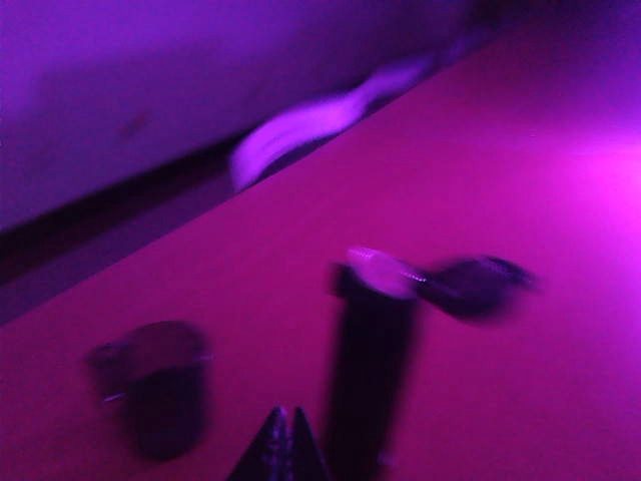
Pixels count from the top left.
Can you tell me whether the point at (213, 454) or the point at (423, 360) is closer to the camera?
The point at (213, 454) is closer to the camera.

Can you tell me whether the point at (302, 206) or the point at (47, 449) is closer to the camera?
The point at (47, 449) is closer to the camera.

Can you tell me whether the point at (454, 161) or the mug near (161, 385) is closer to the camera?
The mug near (161, 385) is closer to the camera.

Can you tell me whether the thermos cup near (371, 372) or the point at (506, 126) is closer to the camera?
The thermos cup near (371, 372) is closer to the camera.

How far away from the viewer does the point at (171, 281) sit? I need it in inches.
The camera is 25.1 in from the point at (171, 281).

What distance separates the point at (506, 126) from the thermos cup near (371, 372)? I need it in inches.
It's about 47.5 in.

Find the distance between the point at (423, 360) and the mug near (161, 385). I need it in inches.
Straight line: 11.8 in.

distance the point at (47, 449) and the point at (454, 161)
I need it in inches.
Approximately 37.4 in.

